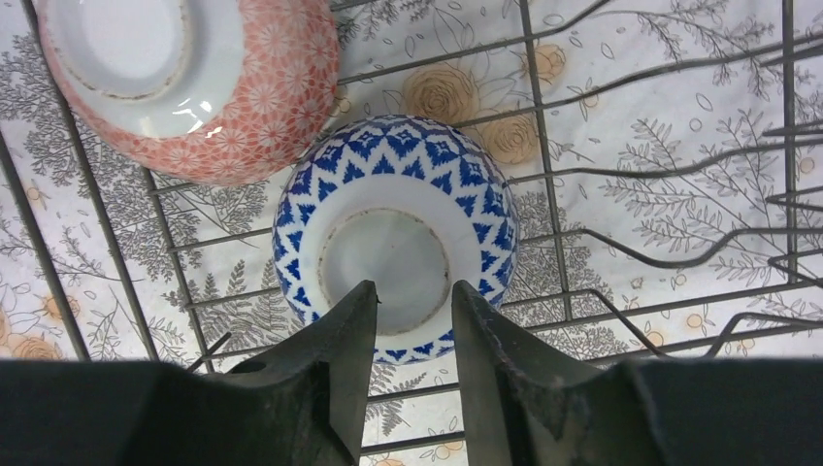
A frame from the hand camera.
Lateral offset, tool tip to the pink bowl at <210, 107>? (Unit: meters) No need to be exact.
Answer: About 0.07m left, I think.
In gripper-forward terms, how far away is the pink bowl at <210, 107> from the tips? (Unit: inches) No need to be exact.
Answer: 2in.
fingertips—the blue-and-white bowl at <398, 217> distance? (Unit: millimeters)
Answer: About 27mm straight-line.
